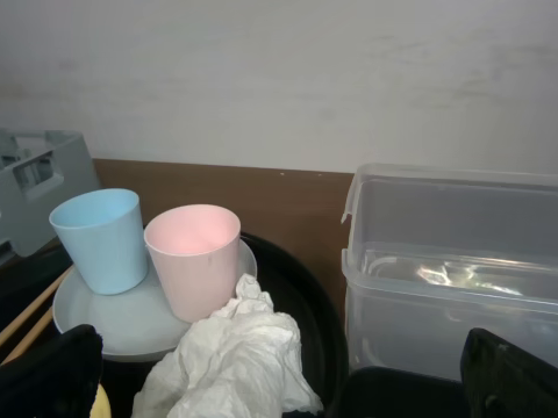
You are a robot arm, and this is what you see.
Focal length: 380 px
> Which half of the photo should I crop off to remove the blue cup seen at (111, 231), left or right?
left
> Should the operator aim the camera further left or right to frame the blue cup seen at (111, 231) in the middle?
left
